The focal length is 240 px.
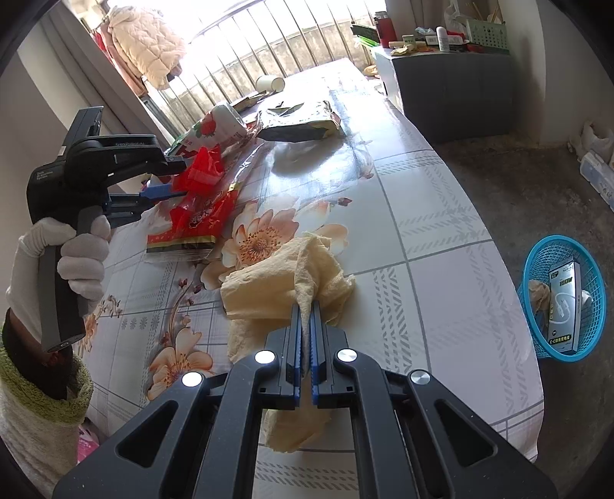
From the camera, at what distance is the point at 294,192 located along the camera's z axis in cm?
19.5

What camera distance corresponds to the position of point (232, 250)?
0.187 meters

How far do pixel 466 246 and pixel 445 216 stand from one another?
0.079 ft

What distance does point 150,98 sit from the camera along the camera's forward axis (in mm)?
1146

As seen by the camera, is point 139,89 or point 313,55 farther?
point 313,55

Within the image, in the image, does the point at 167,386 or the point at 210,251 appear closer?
the point at 167,386

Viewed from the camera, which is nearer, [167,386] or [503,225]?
[167,386]

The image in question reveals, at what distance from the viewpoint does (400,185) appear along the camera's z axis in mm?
150

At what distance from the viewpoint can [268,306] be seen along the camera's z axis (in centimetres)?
12.0

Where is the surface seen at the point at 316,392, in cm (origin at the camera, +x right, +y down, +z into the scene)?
(0.3, 4.4, 6.5)

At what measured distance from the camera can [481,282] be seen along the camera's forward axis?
0.094 meters

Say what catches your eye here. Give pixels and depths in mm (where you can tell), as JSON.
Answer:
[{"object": "floral worktop", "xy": [422, 215], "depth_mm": 130}, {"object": "blue mesh basket", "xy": [562, 303]}]

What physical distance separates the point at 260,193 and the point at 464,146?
38.05 inches

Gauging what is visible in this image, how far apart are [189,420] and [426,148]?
220 mm

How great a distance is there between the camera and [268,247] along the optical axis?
0.171 m

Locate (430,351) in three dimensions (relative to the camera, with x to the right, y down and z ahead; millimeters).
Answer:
(57, 45, 90)

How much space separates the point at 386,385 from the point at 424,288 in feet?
0.205

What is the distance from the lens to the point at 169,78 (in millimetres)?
1226
